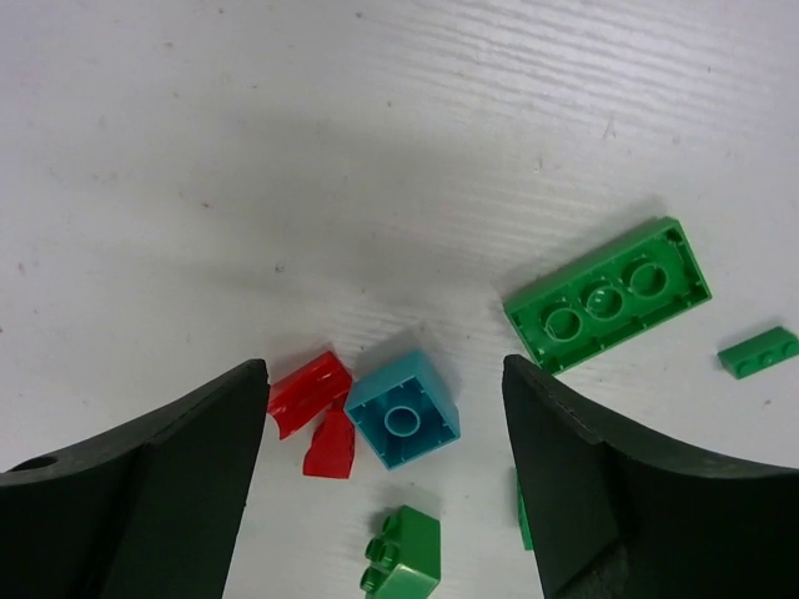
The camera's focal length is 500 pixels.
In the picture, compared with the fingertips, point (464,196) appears higher.
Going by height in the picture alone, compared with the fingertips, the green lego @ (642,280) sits higher.
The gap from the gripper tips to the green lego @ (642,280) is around 3.8 inches.
